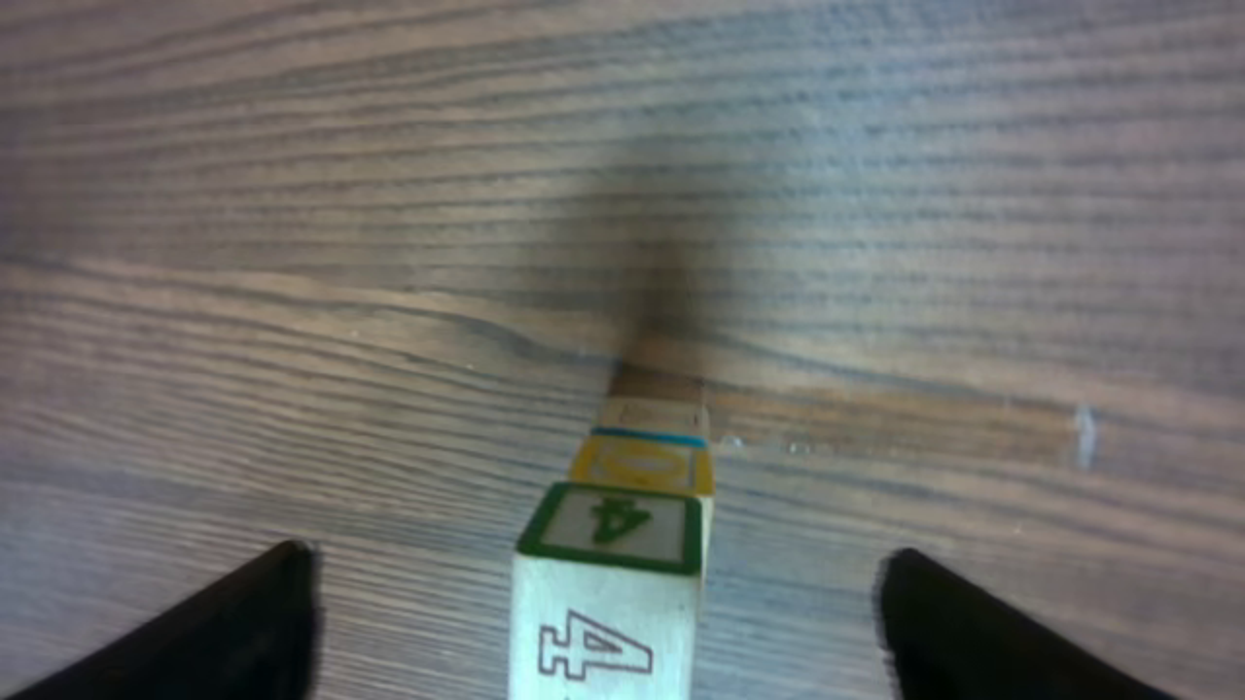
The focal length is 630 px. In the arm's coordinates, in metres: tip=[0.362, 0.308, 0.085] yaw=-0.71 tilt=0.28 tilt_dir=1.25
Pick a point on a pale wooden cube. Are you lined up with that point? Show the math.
Pale wooden cube: pixel (607, 590)
Spot straight below the gripper: (615, 579)
Gap right in the image ≈ -0.001 m
Gap up in the image ≈ -0.001 m
Image right, in the arm's axes = (cos(yaw), sin(yaw)) = (cos(-0.71), sin(-0.71)) = (0.758, -0.652)
Image up, in the arm's axes = (-sin(yaw), cos(yaw)) = (0.652, 0.758)
Move = gap right × image right + gap up × image up = -0.001 × (0.758, -0.652) + (-0.001) × (0.652, 0.758) = (-0.001, 0.000) m
Target = tip + move = (0.362, 0.308) + (-0.001, 0.000) = (0.361, 0.308) m
Length of the move = √((-0.001)² + 0.000²) = 0.001 m
Lined up (within 0.02 m)? 0.001 < 0.02, so yes
